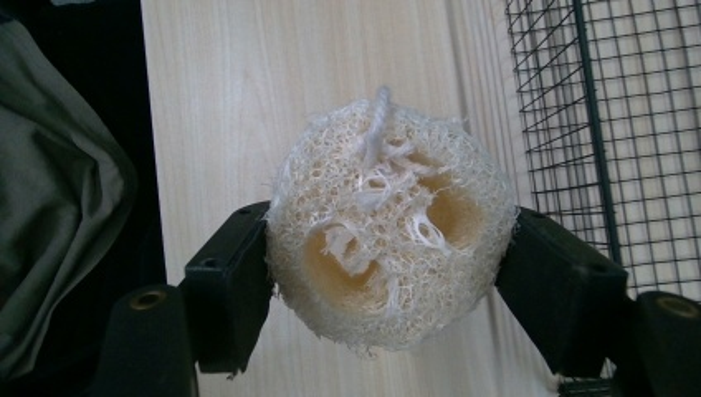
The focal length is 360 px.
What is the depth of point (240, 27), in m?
0.247
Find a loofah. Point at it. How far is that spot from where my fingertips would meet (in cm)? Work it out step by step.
Where the fingertips would meet: pixel (378, 219), depth ≈ 11.2 cm
Loofah: pixel (392, 212), depth ≈ 7.0 cm
Ahead = object depth - fingertip depth = 7.0 - 11.2 = -4.2 cm
Right of the fingertips ≈ -0.1 cm
Down from the fingertips ≈ -0.4 cm
Distance = sqrt(ahead^2 + right^2 + down^2) = sqrt((-4.2)^2 + (-0.1)^2 + (-0.4)^2) = 4.2 cm
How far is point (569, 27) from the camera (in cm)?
23.1
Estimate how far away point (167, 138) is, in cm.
24.5
